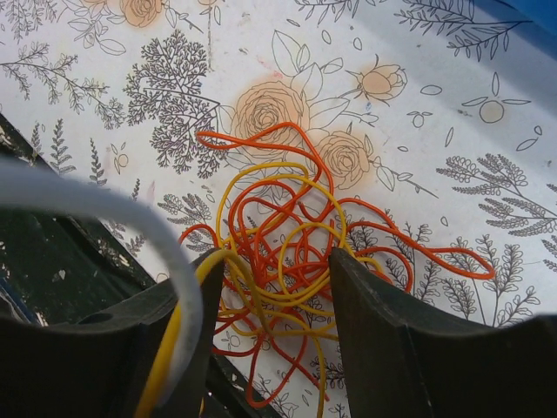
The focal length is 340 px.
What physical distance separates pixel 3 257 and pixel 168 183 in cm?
14.5

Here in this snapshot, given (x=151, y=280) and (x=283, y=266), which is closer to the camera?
(x=283, y=266)

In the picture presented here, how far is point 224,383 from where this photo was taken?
18.1cm

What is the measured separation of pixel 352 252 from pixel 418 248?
0.031 m

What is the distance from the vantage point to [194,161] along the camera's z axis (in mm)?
182

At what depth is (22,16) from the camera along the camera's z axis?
0.222m

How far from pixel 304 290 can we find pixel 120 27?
0.183 metres

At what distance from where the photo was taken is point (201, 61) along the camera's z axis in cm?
18.1

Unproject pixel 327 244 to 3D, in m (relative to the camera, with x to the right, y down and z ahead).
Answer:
(0.023, 0.015, 0.159)

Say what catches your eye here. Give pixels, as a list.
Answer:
- white cable (104, 205)

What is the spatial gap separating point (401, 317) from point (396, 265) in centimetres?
8.0

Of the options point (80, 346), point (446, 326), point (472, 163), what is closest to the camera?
point (80, 346)

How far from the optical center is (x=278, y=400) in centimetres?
16.9

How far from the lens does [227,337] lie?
0.580ft

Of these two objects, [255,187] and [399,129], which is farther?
[255,187]

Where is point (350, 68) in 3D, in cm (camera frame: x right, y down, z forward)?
(3.3, -6.7, 15.7)

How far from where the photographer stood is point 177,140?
0.186 meters

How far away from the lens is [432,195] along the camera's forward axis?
0.147m
